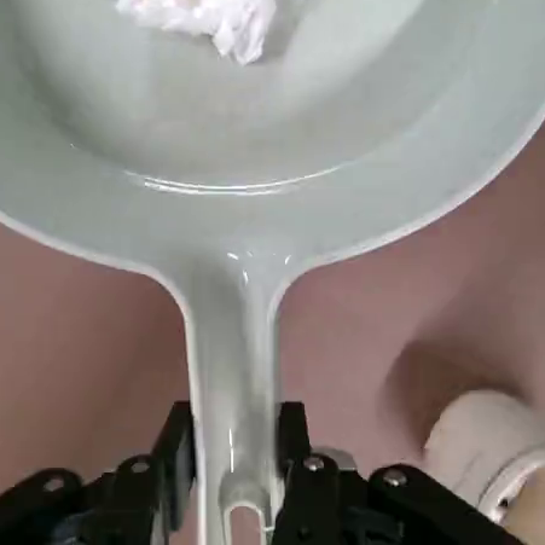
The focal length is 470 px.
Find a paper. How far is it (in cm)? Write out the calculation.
Location: (199, 0)
Endpoints: (127, 15), (274, 15)
Size in pixels = 274 − 127 = 147 px
True size ≈ 5.7 cm
Depth = focal length × true size / size in pixels = 470 × 5.7 / 147 = 18.2 cm
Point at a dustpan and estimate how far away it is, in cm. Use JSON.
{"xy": [241, 123], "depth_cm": 18.7}
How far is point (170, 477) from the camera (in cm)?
11.7
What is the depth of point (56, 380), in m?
0.486
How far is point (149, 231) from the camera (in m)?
0.165
